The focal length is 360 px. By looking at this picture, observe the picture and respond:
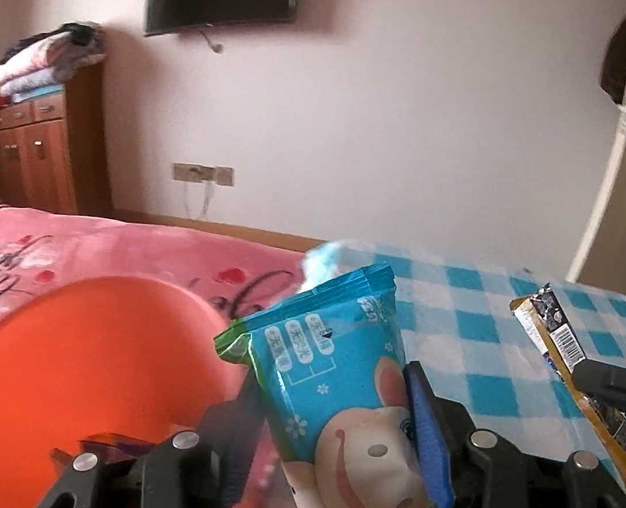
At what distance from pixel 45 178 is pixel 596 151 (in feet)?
9.102

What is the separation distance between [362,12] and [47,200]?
1.877m

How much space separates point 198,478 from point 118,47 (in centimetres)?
205.3

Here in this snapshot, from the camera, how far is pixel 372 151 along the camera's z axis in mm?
1460

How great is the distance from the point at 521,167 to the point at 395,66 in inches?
27.04

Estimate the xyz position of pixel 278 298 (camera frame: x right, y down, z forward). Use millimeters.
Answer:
(-59, 75, 601)

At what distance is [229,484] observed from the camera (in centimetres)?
6.7

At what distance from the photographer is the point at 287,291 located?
0.618 m

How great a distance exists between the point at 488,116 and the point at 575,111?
0.423 meters

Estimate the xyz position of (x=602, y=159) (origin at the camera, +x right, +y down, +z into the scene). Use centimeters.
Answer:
(129.9, -46.9, 117.3)

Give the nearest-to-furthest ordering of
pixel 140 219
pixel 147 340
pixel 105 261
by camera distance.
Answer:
1. pixel 147 340
2. pixel 105 261
3. pixel 140 219

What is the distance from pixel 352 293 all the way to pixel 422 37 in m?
1.436

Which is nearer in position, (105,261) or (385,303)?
(385,303)

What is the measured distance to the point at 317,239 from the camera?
1.724m

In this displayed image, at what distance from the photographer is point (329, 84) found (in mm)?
1364

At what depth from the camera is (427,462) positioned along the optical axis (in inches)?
3.00

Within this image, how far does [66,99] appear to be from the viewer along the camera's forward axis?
1.315 m

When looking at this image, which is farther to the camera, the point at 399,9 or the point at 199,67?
the point at 199,67

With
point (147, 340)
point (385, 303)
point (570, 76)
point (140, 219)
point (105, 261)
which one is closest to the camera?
point (385, 303)

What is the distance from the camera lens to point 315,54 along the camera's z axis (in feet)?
4.299

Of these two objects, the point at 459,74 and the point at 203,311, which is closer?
the point at 203,311

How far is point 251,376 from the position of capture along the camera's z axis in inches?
4.31

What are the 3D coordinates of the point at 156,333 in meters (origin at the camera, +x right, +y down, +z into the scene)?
(-0.116, 0.056, 0.238)
